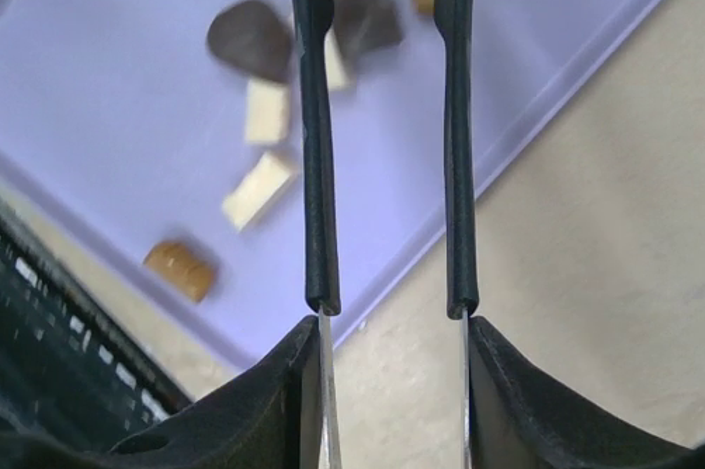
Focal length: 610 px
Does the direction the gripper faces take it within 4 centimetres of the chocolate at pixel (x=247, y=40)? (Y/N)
N
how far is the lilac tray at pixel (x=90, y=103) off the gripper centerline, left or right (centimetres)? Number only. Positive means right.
-14.2
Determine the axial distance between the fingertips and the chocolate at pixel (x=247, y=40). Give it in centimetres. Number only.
14.4
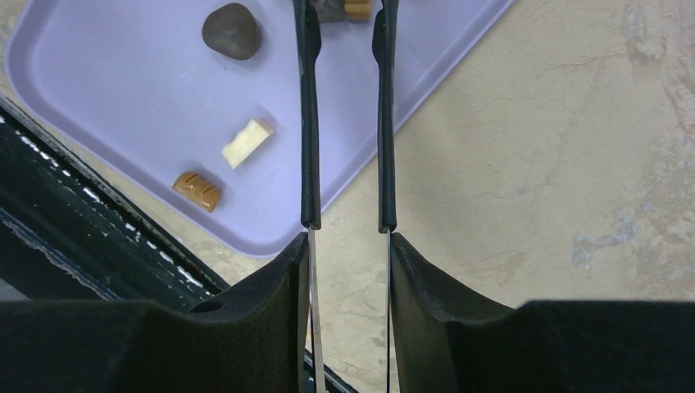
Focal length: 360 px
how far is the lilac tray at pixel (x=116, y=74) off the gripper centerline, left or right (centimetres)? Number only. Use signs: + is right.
-15.7
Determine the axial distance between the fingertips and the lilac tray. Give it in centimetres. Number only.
13.3
